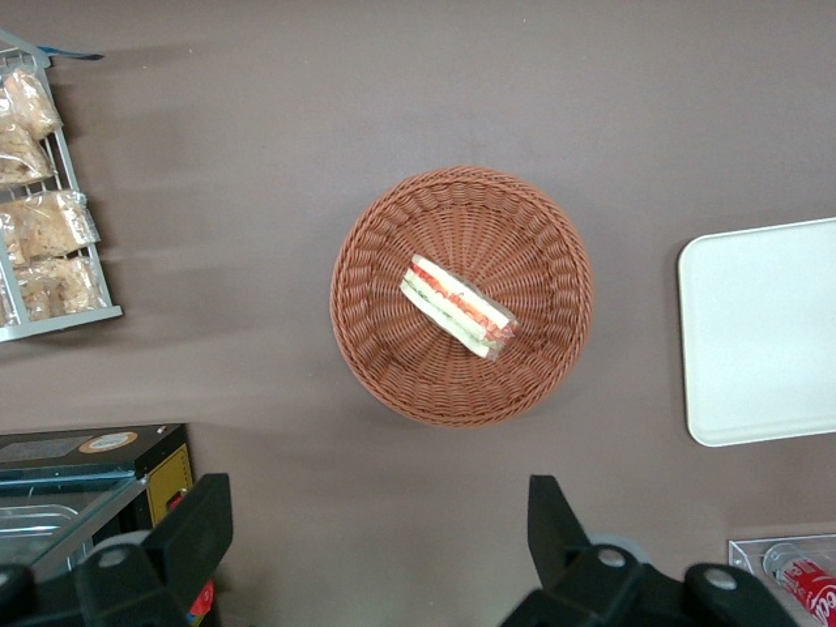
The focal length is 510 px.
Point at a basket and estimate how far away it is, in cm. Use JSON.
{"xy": [380, 379], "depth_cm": 59.9}
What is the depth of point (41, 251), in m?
0.581
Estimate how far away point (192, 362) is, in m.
0.644
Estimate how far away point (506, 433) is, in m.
0.649
